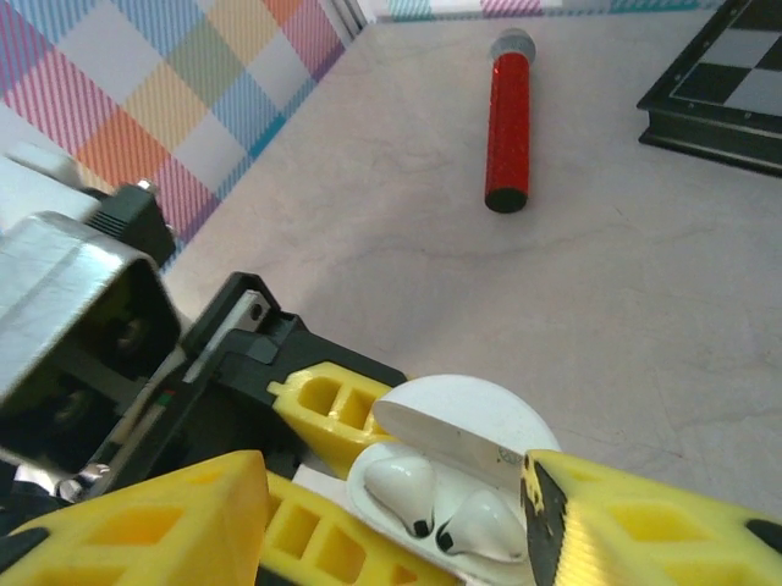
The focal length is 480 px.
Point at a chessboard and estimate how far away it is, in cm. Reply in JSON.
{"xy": [712, 106], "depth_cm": 36.6}
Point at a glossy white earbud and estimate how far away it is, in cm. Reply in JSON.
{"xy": [400, 482], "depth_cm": 10.9}
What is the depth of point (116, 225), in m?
0.104
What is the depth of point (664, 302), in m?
0.350
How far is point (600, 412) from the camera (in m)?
0.332
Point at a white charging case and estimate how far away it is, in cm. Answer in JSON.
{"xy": [460, 421], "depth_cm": 10.4}
